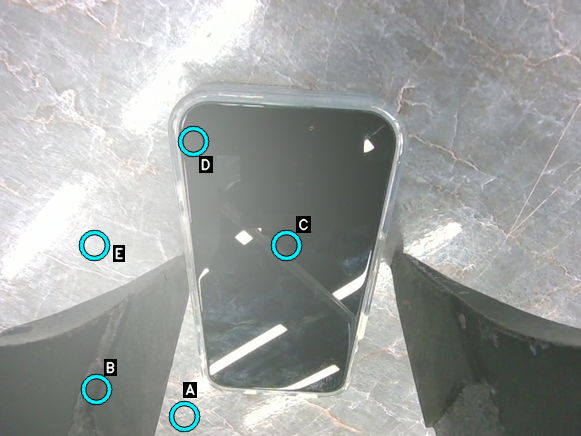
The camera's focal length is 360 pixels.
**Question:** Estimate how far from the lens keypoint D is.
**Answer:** 0.119 m

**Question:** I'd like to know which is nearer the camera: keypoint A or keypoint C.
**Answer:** keypoint C

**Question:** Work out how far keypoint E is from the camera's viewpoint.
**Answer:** 0.149 m

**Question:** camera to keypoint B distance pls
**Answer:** 0.081 m

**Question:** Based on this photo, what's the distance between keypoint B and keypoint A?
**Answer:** 0.157 m

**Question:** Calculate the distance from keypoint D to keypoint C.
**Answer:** 0.052 m

